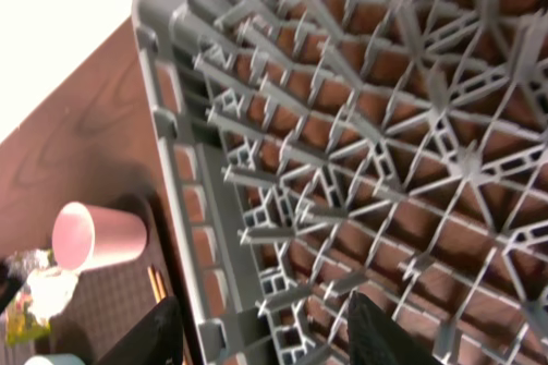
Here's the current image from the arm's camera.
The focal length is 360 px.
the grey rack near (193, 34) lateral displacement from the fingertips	left by 8.7 centimeters
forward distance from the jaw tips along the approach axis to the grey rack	35.7 centimeters
